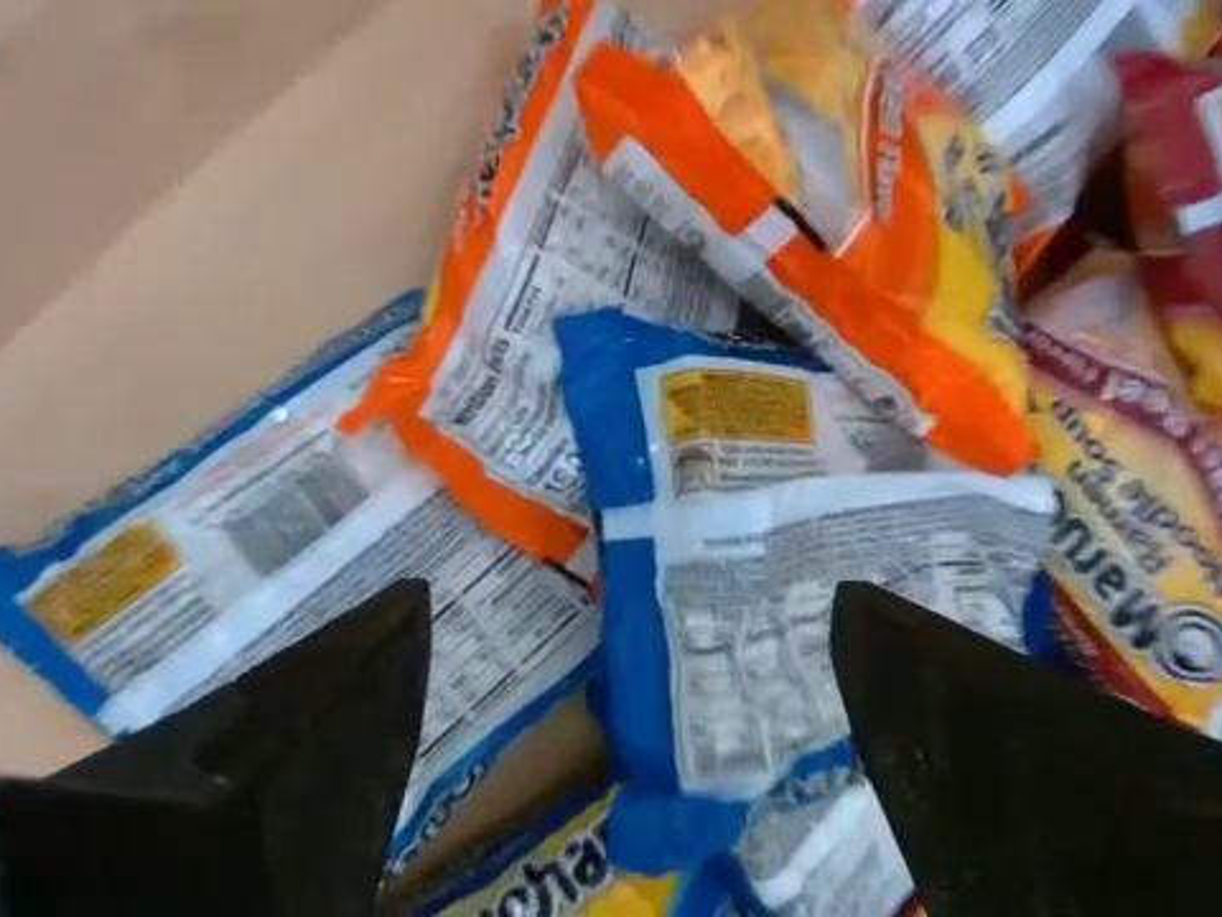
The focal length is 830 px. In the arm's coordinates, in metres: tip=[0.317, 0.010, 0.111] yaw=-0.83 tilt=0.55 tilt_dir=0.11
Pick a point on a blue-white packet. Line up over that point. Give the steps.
Blue-white packet: at (767, 497)
Where the gripper would land: (475, 583)
Error right in the picture ≈ 0.050 m
Error up in the picture ≈ 0.018 m
Picture right, in the arm's axes = (cos(yaw), sin(yaw)) = (cos(-0.83), sin(-0.83)) = (0.675, -0.738)
Picture up, in the arm's axes = (-sin(yaw), cos(yaw)) = (0.738, 0.675)
Move = error right × picture right + error up × picture up = 0.050 × (0.675, -0.738) + 0.018 × (0.738, 0.675) = (0.047, -0.025) m
New position = tip + move = (0.317, 0.010) + (0.047, -0.025) = (0.364, -0.015) m
Distance to move = √(0.047² + (-0.025)²) = 0.053 m
Already lined up (within 0.02 m)? 0.053 ≥ 0.02, so no
